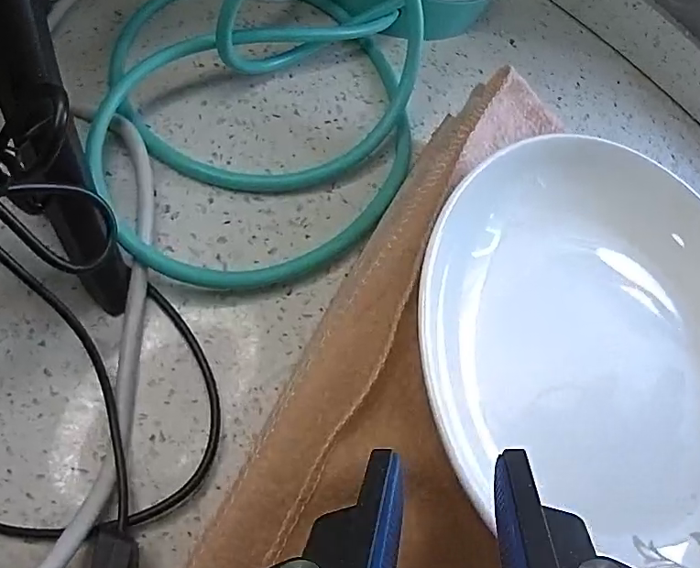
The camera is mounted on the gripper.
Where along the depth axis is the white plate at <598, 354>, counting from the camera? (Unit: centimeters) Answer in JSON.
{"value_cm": 19.5}
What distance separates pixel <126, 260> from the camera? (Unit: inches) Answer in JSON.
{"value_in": 7.4}
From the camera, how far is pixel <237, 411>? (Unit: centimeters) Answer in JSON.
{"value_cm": 18.7}
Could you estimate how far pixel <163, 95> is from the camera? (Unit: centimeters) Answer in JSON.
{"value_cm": 22.8}
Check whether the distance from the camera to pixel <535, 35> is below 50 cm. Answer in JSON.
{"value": true}
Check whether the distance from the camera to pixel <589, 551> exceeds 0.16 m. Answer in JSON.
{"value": false}
